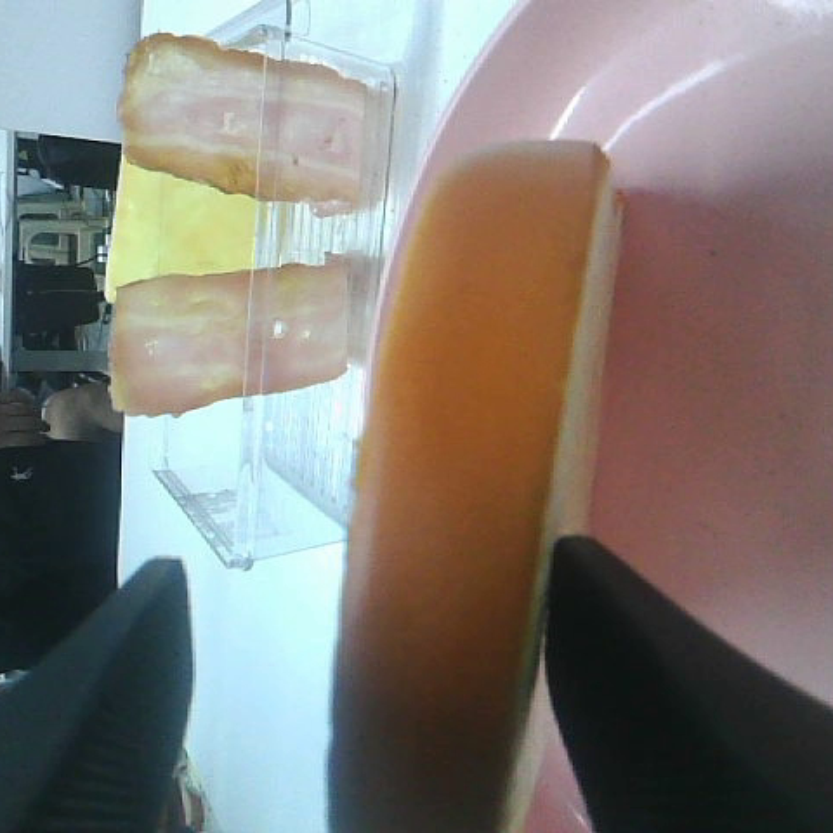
Which way should the bacon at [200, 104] slide to reach the farther side edge of the photo, right or left?
a: right
b: left
-> a
Would turning the camera right reduce the error in centring the bacon?
a: yes
b: no
-> b
